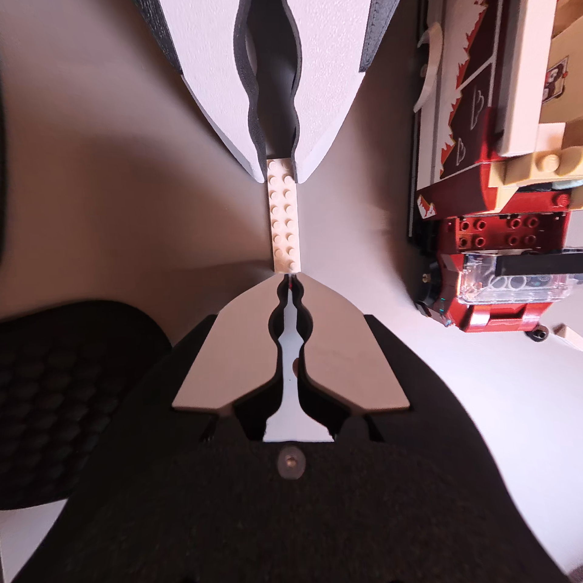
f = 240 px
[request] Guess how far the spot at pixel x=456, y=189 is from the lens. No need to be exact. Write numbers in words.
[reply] Four inches
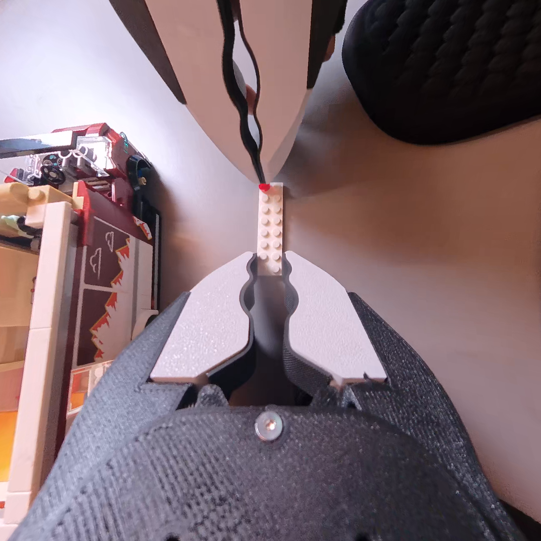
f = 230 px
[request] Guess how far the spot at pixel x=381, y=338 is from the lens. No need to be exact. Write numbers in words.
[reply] Three inches
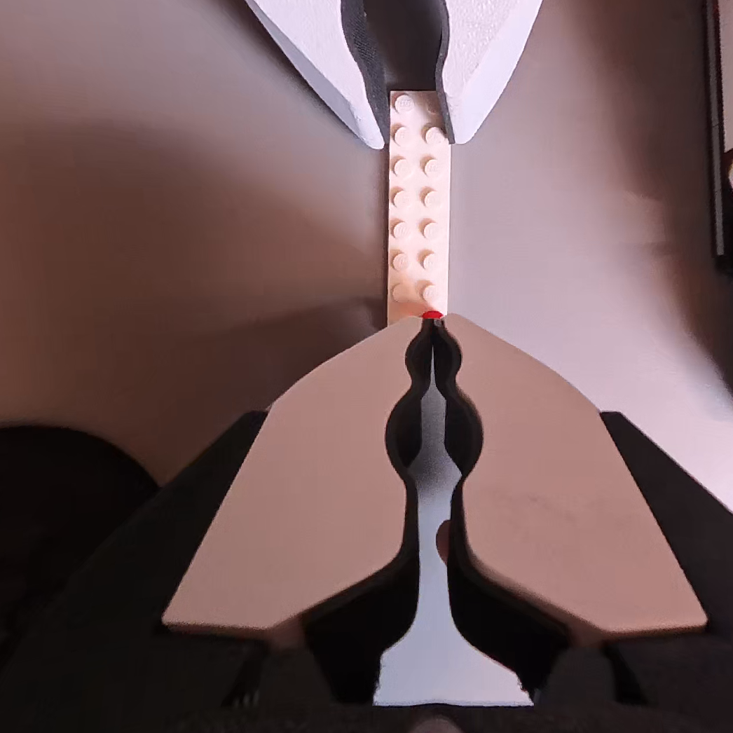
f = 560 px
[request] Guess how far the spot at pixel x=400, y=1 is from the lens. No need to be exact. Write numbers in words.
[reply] Six inches
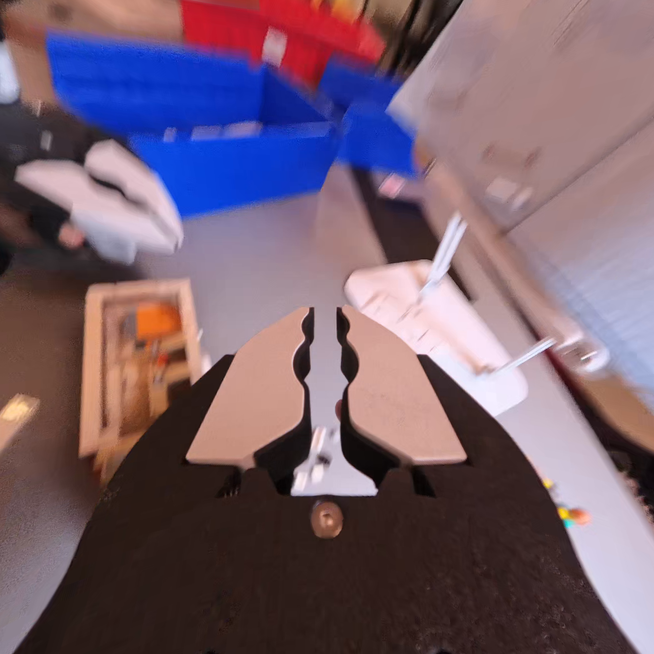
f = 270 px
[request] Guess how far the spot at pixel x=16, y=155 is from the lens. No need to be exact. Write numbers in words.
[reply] Seven inches
